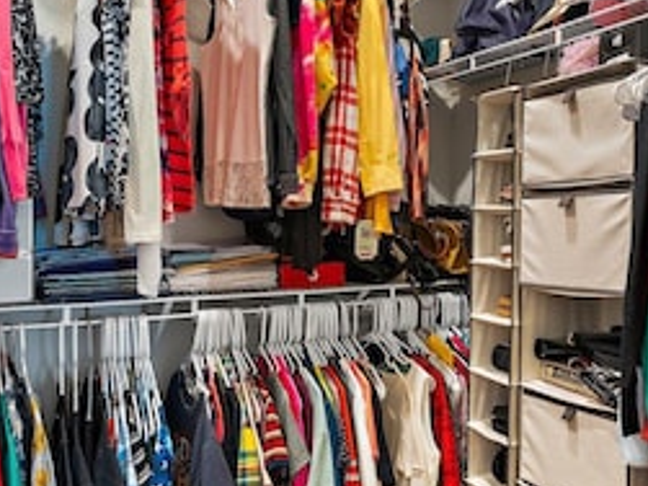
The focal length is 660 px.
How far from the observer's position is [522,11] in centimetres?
194

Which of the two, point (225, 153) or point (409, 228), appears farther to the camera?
point (409, 228)

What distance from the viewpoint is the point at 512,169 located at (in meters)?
1.80

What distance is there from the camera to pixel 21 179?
1.32 metres

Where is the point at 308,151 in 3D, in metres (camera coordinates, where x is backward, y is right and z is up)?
(-1.64, -0.04, 0.23)

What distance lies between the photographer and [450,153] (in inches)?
97.9

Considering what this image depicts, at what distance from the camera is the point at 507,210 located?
182 centimetres

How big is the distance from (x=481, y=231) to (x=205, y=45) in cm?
93

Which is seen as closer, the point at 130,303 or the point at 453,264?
the point at 130,303

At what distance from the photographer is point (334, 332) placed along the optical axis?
6.66ft

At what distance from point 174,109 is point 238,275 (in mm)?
529

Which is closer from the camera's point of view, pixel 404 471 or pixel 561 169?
pixel 561 169

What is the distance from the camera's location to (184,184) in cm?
158

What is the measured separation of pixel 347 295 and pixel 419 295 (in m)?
0.24

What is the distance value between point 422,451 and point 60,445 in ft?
3.09

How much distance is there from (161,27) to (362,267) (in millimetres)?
936

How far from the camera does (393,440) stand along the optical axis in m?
1.90

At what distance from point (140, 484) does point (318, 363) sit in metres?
0.58

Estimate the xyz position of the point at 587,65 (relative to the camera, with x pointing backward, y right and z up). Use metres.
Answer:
(-1.57, 0.62, 0.42)

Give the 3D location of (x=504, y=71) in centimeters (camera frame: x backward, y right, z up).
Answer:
(-209, 57, 54)

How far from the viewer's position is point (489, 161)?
1.89 meters
